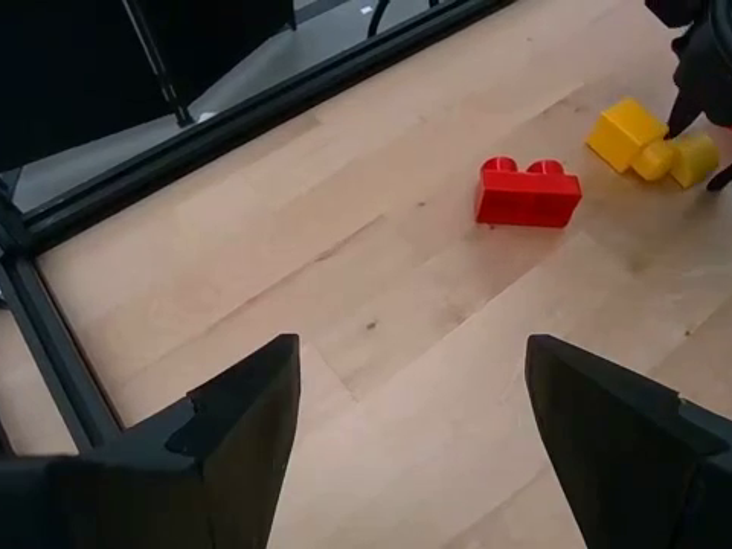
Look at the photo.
**What distance is point (x=244, y=362) from the camera at?
1: 1.7 inches
2: 3.6 inches**
2

**What distance is the red block located at (x=528, y=189) from the camera at?
1: 8.5 inches
2: 12.6 inches**
2

**What distance is point (x=543, y=202) from the camera at?
1: 7.4 inches
2: 12.9 inches**
2

**What distance is point (x=325, y=61) from the camera at?
1: 62.0 inches
2: 31.5 inches
3: 16.0 inches
4: 122.1 inches**
3

**What distance is point (x=307, y=104) from the camera at?
1: 23.4 inches
2: 10.5 inches
3: 15.7 inches
4: 35.0 inches**
3

**What distance is point (x=25, y=156) from the camera at?
1: 47.3 inches
2: 27.8 inches**
1

**How far is point (x=543, y=202) from the red block located at (x=528, y=189)?**
0.6 inches

**Guess how far point (x=529, y=470) is from the lens.
1: 10.7 inches
2: 23.1 inches**
1

